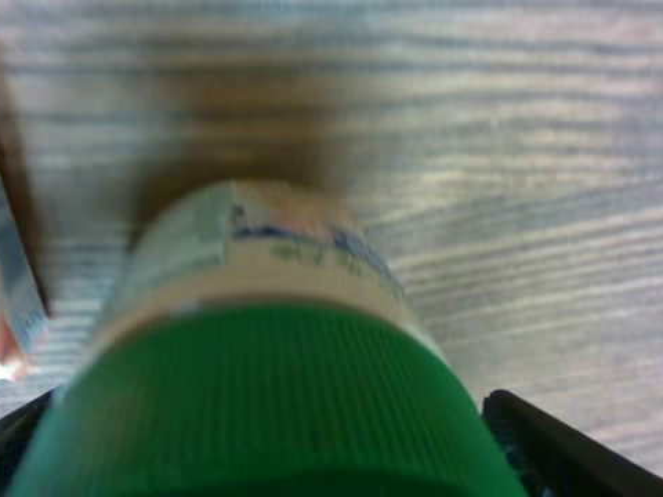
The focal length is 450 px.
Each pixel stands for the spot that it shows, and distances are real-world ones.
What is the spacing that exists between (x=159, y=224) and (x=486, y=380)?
115 millimetres

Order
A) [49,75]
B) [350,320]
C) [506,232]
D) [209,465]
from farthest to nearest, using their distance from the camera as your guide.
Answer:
[506,232]
[49,75]
[350,320]
[209,465]

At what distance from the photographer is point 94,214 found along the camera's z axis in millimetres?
106

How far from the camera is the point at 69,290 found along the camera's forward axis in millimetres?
113

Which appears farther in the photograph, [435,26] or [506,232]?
[506,232]

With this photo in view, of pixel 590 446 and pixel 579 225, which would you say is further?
pixel 579 225

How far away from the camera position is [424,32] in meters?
0.10

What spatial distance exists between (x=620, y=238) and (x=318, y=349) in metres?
0.12

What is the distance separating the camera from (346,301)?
2.88 inches

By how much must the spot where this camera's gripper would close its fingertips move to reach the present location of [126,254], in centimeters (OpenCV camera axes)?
(-4.4, -3.3, 1.7)

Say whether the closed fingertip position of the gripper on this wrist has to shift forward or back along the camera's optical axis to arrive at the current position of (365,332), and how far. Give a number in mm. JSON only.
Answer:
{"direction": "back", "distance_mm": 26}

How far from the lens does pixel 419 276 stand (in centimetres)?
13.1

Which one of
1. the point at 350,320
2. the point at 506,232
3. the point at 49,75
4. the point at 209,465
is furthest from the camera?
the point at 506,232

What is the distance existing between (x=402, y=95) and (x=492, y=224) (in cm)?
4.5

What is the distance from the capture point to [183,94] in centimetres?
9.9

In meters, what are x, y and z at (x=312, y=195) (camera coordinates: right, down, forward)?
(-0.005, -0.013, 0.112)

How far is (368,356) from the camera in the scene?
0.06 metres

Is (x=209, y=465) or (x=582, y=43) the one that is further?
(x=582, y=43)

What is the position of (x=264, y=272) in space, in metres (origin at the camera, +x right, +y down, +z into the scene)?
(-0.011, 0.004, 0.074)

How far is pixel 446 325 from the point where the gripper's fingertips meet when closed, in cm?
6.4

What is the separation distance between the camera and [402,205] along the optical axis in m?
0.12

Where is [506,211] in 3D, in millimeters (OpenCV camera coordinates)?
(47, -10, 127)

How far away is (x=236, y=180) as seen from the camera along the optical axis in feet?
0.36

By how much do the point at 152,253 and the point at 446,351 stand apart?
96 mm

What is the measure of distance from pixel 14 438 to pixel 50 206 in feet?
0.19

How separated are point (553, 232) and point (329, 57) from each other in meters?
0.08

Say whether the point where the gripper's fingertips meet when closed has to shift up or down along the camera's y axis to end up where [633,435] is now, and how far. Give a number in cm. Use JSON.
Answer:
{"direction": "down", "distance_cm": 3.5}
